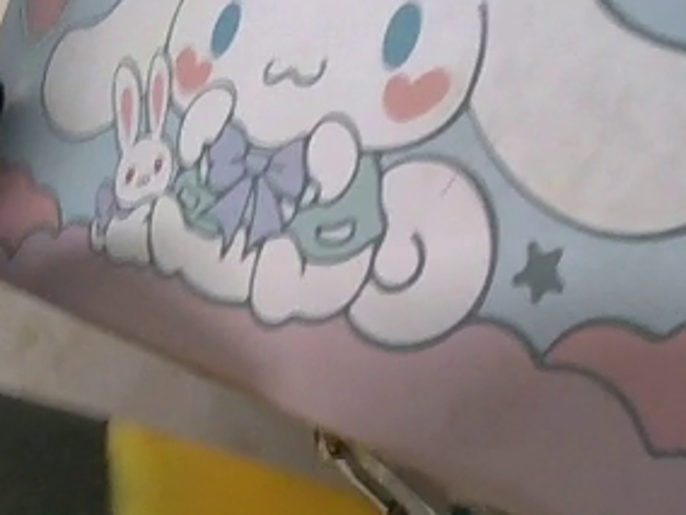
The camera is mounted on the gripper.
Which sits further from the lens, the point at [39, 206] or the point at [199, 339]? Between the point at [199, 339] and the point at [39, 206], the object deeper in the scene is the point at [39, 206].
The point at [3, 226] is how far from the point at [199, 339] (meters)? As the crow flies, the point at [199, 339] to the point at [3, 226] is 0.060 m.
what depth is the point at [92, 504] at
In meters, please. Looking through the camera, the point at [92, 504] is about 0.100 m away.
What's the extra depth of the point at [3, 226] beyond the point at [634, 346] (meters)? How much farther the point at [3, 226] is than the point at [634, 346] from the camera: 0.084 m.
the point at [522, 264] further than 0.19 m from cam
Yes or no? No.
